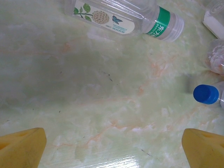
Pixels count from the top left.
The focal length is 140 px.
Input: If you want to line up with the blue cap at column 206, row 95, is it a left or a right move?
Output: Right, I think.
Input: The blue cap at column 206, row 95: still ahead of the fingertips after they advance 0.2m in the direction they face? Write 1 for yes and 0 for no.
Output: 0
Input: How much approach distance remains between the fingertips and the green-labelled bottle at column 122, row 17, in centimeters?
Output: Roughly 11.2cm.
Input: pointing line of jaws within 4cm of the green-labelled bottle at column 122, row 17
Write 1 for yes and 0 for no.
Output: 0
